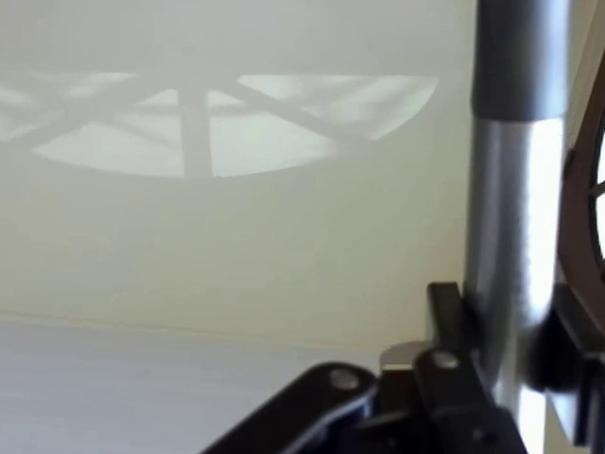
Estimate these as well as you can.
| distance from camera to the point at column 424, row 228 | 2.34 m |
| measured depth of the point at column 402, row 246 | 2.39 m |
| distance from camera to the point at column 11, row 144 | 2.37 m |
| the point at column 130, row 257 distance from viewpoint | 2.57 m |
